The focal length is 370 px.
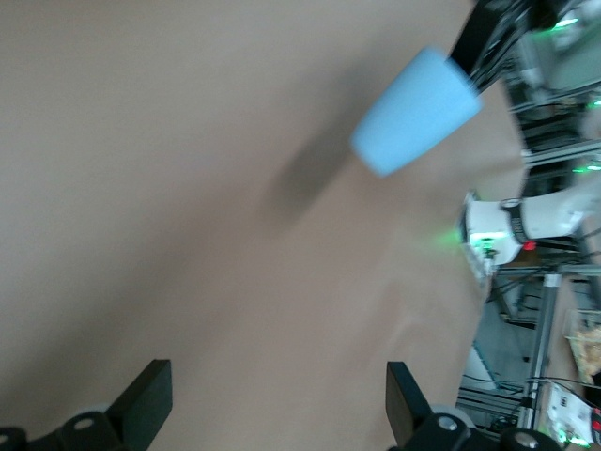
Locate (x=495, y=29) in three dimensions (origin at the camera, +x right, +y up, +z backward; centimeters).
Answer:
(23.5, 24.4, -44.1)

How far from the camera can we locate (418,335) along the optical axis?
2.614 feet

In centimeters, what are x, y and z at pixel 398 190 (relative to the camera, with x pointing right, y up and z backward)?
(21.1, 8.7, -80.8)

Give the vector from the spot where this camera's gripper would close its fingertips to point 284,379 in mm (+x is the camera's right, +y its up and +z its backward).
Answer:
(-18, -158, -371)

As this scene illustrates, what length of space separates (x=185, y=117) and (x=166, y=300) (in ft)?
0.771

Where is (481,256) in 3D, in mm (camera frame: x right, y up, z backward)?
(528, -78, -1075)

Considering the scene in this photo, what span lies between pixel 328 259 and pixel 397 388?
49.8 centimetres

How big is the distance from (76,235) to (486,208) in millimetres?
1077

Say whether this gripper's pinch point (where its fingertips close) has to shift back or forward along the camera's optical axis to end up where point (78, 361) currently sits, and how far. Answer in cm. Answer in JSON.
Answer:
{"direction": "forward", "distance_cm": 20.0}

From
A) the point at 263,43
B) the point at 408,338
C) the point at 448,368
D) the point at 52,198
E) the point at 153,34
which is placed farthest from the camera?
the point at 448,368

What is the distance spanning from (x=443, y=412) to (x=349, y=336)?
55.2 centimetres

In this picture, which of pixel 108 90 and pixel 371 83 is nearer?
pixel 108 90

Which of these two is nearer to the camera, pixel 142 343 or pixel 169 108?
pixel 142 343

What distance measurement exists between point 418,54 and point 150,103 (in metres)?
0.330

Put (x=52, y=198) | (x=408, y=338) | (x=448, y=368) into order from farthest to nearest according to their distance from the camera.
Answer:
(x=448, y=368) > (x=408, y=338) > (x=52, y=198)

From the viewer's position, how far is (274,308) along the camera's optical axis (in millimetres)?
538

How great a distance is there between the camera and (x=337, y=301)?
63.3 centimetres

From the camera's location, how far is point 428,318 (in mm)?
836

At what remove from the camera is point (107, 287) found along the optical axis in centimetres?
39.1

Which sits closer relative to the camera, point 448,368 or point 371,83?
point 371,83

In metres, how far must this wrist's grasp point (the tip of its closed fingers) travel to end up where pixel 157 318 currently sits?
0.306

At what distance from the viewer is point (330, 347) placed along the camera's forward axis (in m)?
0.607

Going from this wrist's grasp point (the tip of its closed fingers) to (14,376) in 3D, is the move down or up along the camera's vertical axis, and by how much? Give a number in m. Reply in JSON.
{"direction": "down", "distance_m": 0.072}

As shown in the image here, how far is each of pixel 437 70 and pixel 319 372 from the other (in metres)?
0.461

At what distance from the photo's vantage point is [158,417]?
138 millimetres

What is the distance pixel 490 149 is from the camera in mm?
1231

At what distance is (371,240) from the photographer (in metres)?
0.719
